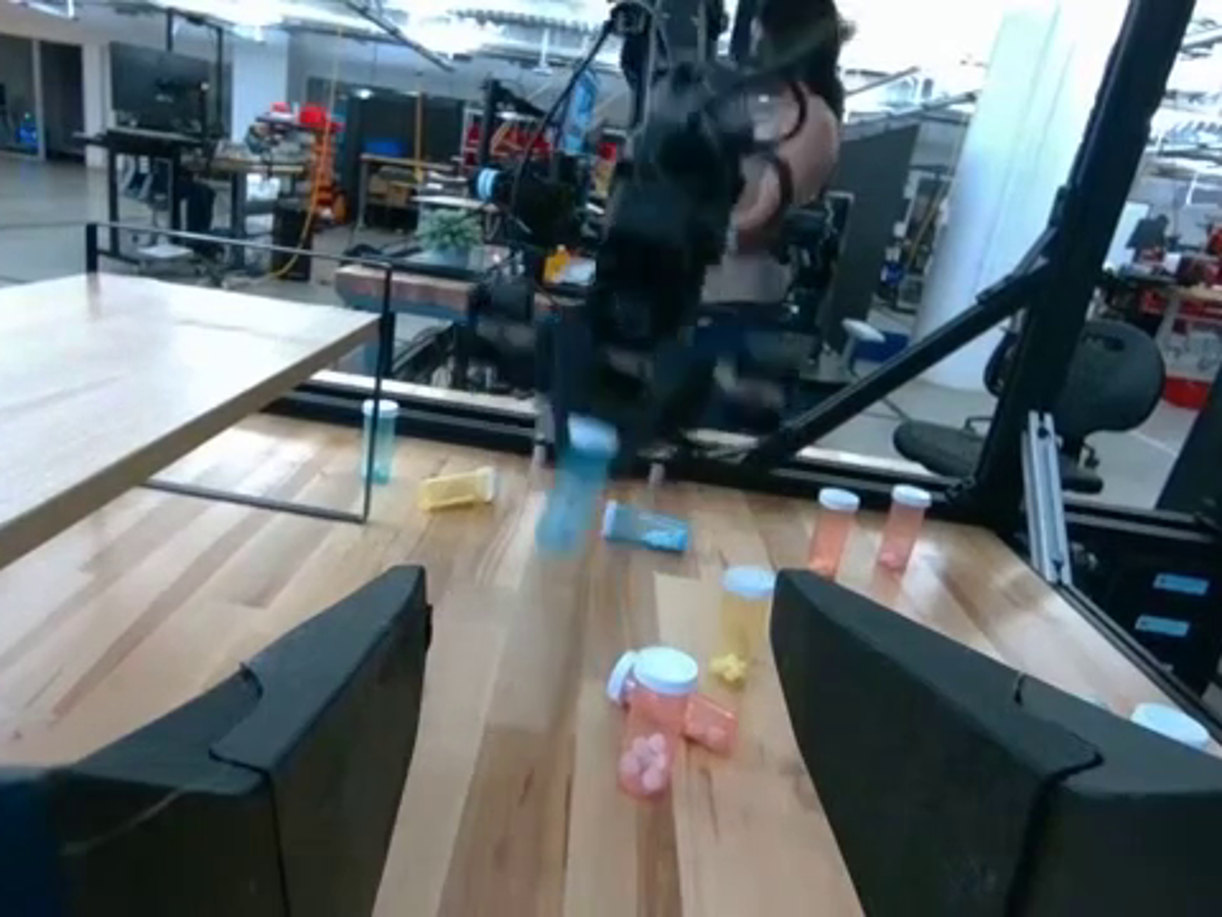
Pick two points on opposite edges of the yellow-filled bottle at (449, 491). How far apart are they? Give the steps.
Physical size ~ 6.1 cm
Edges: (417, 498), (495, 483)
Apparent size = sqrt((495 - 417)**2 + (498 - 483)**2) = 79 px
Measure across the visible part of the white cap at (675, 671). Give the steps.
Physical size ~ 2.8 cm
Edges: (635, 671), (698, 671)
Apparent size = 698 - 635 = 63 px
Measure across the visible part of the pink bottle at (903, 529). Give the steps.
Physical size ~ 6.6 cm
Edges: (894, 571), (914, 487)
Apparent size = sqrt((914 - 894)**2 + (571 - 487)**2) = 86 px
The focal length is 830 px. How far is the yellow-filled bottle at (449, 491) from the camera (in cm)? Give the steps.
Depth = focal length * physical size / apparent size = 830 * 6.1 / 79 = 64.1 cm
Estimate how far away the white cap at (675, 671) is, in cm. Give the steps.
Depth = focal length * physical size / apparent size = 830 * 2.8 / 63 = 36.9 cm
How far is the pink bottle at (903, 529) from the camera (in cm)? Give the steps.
Depth = focal length * physical size / apparent size = 830 * 6.6 / 86 = 63.7 cm
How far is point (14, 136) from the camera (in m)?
4.381
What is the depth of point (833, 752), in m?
0.090
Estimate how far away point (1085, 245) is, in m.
0.652
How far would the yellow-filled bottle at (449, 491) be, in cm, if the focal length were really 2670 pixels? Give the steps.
Depth = focal length * physical size / apparent size = 2670 * 6.1 / 79 = 206.2 cm
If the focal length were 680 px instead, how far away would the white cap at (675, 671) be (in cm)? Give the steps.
Depth = focal length * physical size / apparent size = 680 * 2.8 / 63 = 30.2 cm
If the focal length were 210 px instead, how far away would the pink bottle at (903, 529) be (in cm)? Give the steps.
Depth = focal length * physical size / apparent size = 210 * 6.6 / 86 = 16.1 cm
